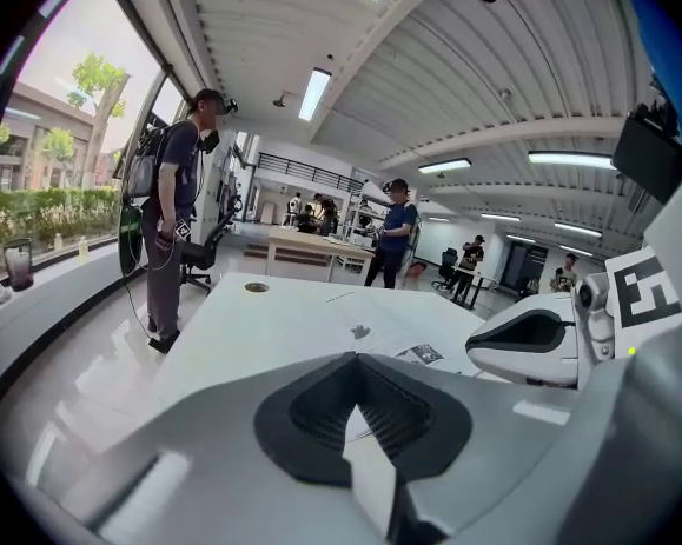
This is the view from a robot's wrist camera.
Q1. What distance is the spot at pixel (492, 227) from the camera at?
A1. Somewhere near 174.5 inches.

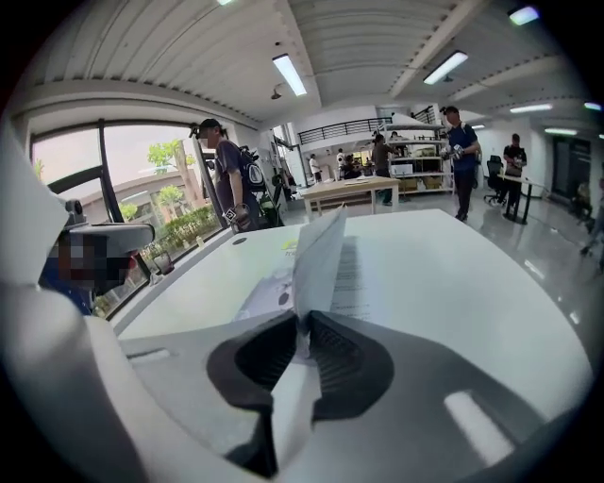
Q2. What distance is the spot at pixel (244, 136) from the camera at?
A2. Somewhere near 113.8 inches.

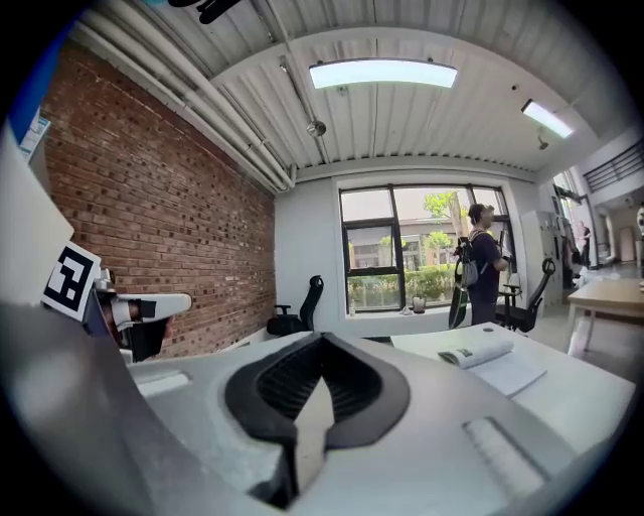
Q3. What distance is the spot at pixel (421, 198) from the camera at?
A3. Somewhere near 93.0 inches.

